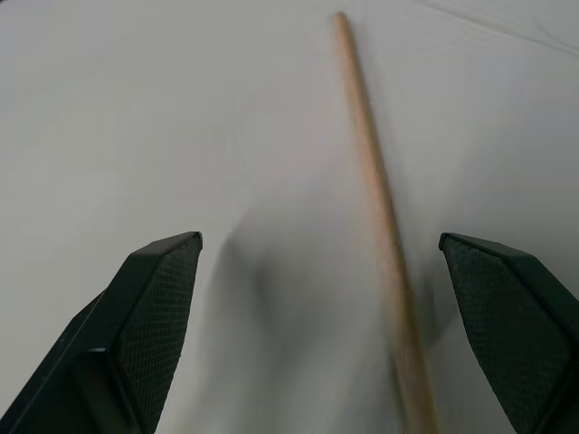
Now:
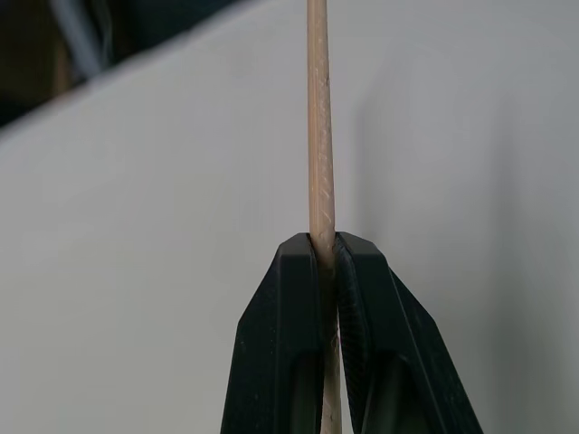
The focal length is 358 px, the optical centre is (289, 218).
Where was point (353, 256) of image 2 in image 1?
on the gripper
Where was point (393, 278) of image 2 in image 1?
on the gripper
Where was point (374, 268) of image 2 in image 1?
on the gripper
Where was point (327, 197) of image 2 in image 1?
moved
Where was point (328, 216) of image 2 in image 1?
moved
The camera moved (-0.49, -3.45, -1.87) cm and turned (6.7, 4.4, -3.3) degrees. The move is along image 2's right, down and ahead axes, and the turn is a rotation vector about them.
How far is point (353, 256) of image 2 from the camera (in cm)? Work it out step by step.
Match in image 1: it moves with the camera, so can't triangulate
Depth ≈ 7.4 cm
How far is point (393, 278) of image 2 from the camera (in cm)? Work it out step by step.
Match in image 1: it moves with the camera, so can't triangulate
Depth ≈ 7.0 cm
